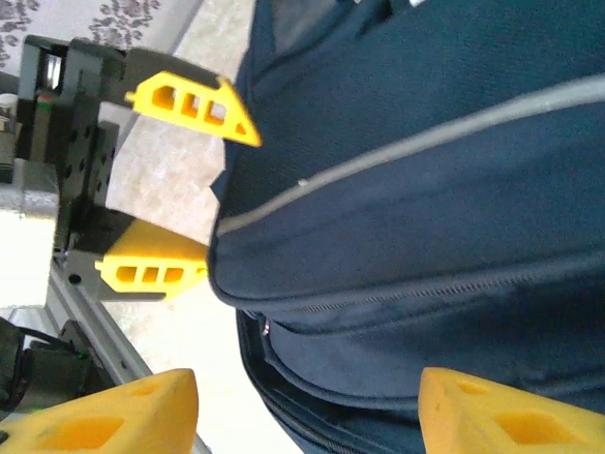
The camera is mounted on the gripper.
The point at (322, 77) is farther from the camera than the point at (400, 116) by 5.2 cm.
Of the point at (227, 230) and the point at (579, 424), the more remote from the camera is the point at (227, 230).
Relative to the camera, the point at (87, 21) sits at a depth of 62.9 cm.
